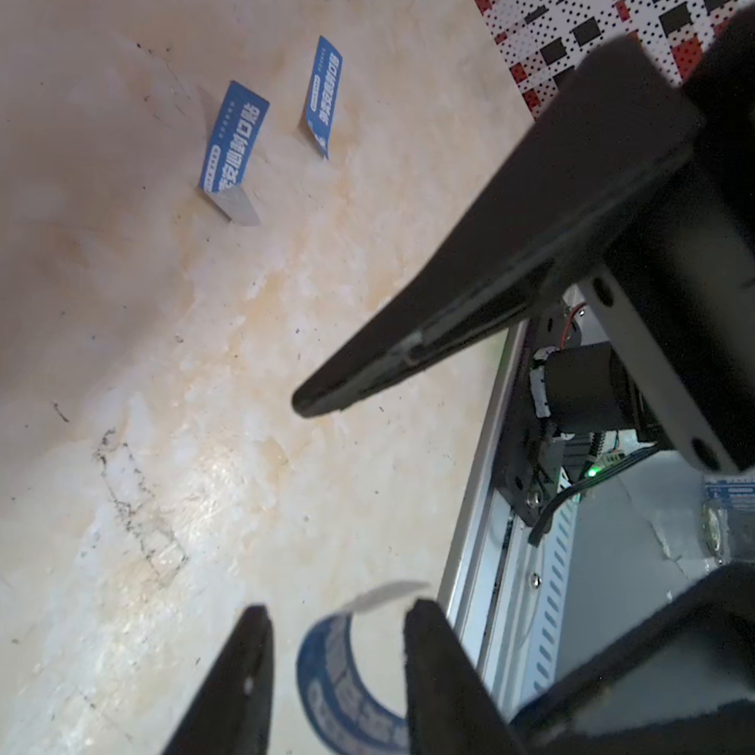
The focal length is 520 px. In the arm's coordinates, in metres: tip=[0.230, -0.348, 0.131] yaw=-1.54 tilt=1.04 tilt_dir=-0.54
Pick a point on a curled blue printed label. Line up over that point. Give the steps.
Curled blue printed label: at (326, 59)
Spot straight below the gripper: (104, 589)
Error right in the image ≈ 0.089 m
Error up in the image ≈ 0.272 m
Image right, in the arm's axes = (cos(yaw), sin(yaw)) = (cos(-1.54), sin(-1.54)) = (0.031, -1.000)
Image up, in the arm's axes = (-sin(yaw), cos(yaw)) = (1.000, 0.031)
Move = error right × image right + error up × image up = 0.089 × (0.031, -1.000) + 0.272 × (1.000, 0.031) = (0.275, -0.081) m
Target = tip + move = (0.230, -0.348) + (0.275, -0.081) = (0.505, -0.429) m
Distance to move = √(0.275² + (-0.081)²) = 0.287 m
Lined up already (within 0.02 m)? 0.287 ≥ 0.02, so no
